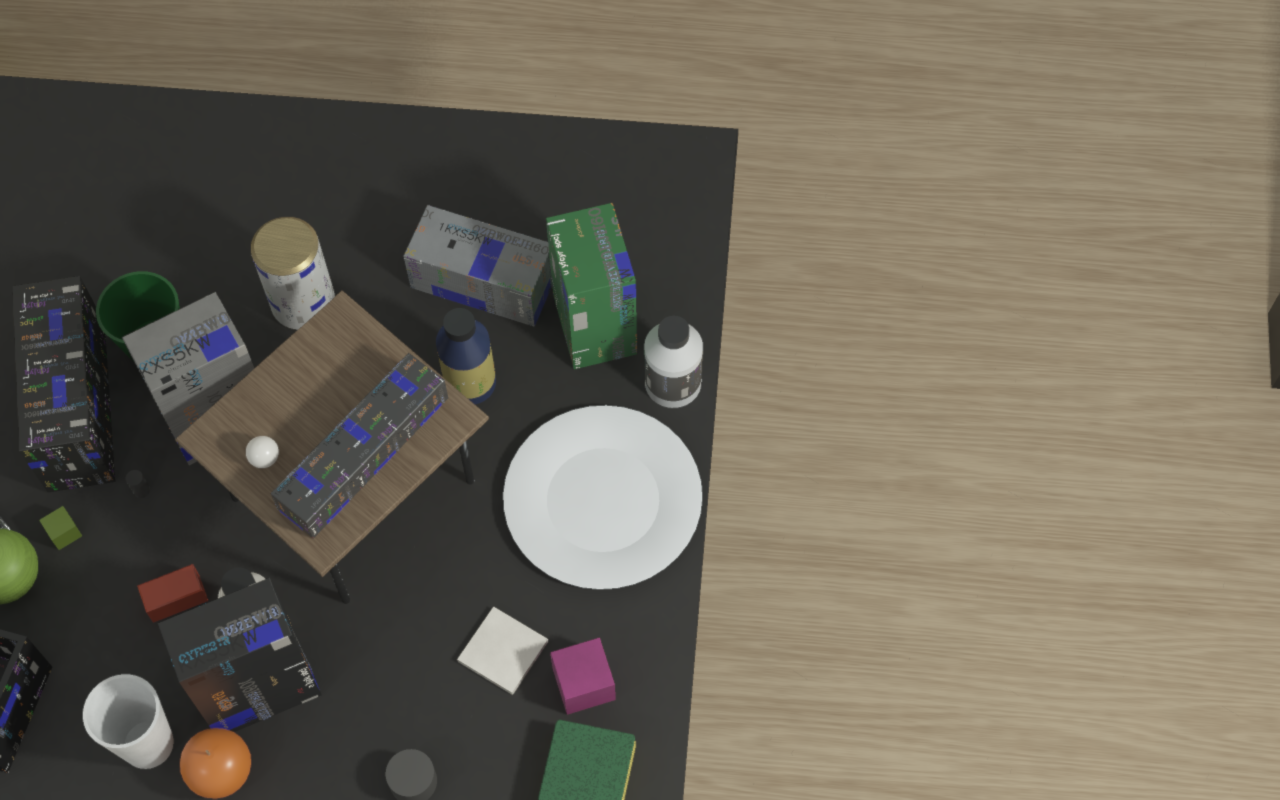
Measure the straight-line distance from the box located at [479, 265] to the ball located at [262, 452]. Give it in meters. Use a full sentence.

In the real scene, the box located at [479, 265] and the ball located at [262, 452] are separated by 0.33 m, point to point.

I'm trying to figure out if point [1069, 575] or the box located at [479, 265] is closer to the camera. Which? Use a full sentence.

When point [1069, 575] and the box located at [479, 265] are compared by distance to the camera, the closer is the box located at [479, 265].

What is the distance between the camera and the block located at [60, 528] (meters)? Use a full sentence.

The camera sees the block located at [60, 528] at a depth of 1.96 m.

